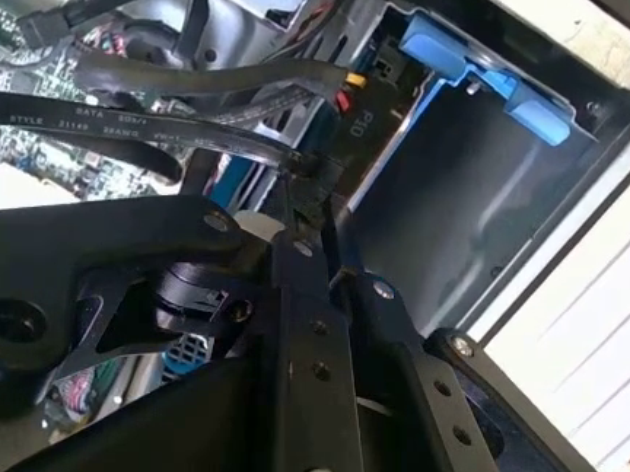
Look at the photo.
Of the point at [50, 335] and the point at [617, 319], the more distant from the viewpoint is the point at [617, 319].
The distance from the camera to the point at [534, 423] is 10.3 centimeters.
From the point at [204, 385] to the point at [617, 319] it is 36.4 centimeters.
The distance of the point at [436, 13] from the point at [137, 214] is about 8.8 centimeters.
